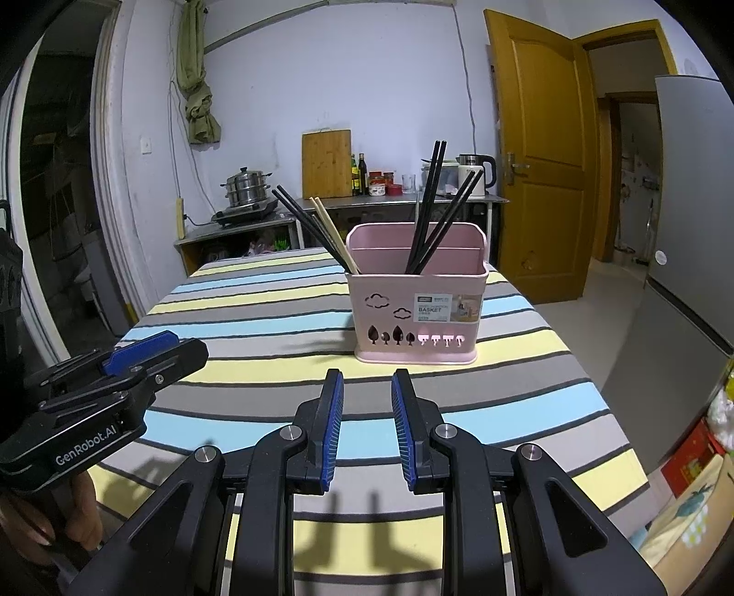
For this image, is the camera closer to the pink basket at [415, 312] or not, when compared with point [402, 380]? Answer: No.
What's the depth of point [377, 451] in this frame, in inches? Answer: 8.6 in.
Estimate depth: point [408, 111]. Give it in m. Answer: 1.411 m.
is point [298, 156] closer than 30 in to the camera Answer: No.
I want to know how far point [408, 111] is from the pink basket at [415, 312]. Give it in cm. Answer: 166.2 cm.
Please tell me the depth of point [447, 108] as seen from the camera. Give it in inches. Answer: 54.7 in.
